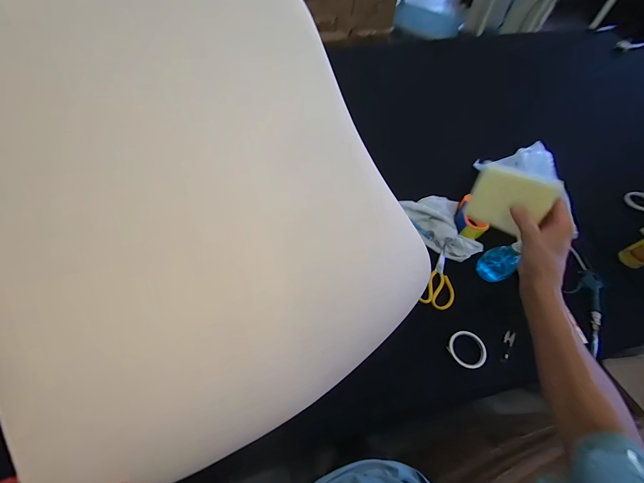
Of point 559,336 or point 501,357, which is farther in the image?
point 501,357

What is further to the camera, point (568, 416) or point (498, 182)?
point (498, 182)

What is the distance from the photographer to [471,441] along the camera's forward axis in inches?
26.92

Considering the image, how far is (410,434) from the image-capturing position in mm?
771

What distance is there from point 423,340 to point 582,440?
428 millimetres

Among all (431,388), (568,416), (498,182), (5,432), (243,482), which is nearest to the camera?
(5,432)

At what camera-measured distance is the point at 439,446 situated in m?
0.716

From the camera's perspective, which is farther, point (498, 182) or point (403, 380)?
point (403, 380)

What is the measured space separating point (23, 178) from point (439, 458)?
0.946 m

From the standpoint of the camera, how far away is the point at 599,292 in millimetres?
828

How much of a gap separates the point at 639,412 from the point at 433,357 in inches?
47.60

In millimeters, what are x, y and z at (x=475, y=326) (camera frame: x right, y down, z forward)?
(414, 229, 770)

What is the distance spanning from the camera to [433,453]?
72.6 cm

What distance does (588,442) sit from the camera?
0.341m

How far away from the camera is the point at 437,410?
724 mm

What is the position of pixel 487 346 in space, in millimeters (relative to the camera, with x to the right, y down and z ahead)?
(432, 275, 749)

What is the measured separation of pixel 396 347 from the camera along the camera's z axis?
2.624ft

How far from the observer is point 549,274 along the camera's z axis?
0.424 m

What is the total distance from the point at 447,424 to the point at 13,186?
0.901 m

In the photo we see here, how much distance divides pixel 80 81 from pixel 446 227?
35.57 inches

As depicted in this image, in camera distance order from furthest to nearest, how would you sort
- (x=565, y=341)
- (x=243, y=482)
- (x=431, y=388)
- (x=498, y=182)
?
(x=243, y=482)
(x=431, y=388)
(x=498, y=182)
(x=565, y=341)

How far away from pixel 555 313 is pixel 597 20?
7.174ft

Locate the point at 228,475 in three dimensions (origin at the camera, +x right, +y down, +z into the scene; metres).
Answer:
(-0.384, 0.960, 1.174)
